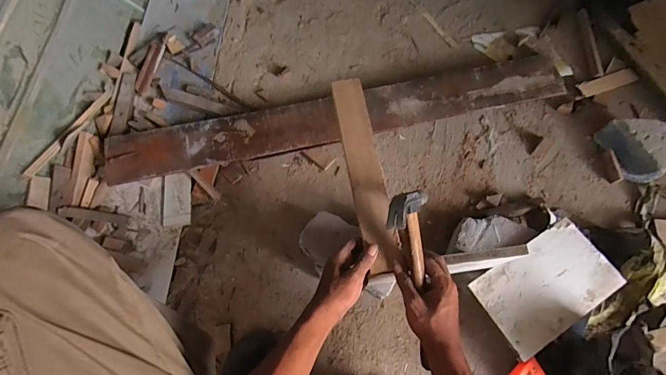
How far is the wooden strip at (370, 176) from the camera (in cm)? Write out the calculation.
Endpoints: (345, 80), (386, 272)
Real span: about 31.6 cm
Span in pixels = sqrt((386 - 345)^2 + (272 - 80)^2) = 196 px
Focal length: about 360 px
Depth = focal length * real span / span in pixels = 360 * 31.6 / 196 = 58.0 cm
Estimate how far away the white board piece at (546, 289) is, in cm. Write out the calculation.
Endpoints: (495, 324), (598, 250)
Real span: about 23.1 cm
Span in pixels = sqrt((598 - 495)^2 + (324 - 250)^2) = 127 px
Depth = focal length * real span / span in pixels = 360 * 23.1 / 127 = 65.5 cm
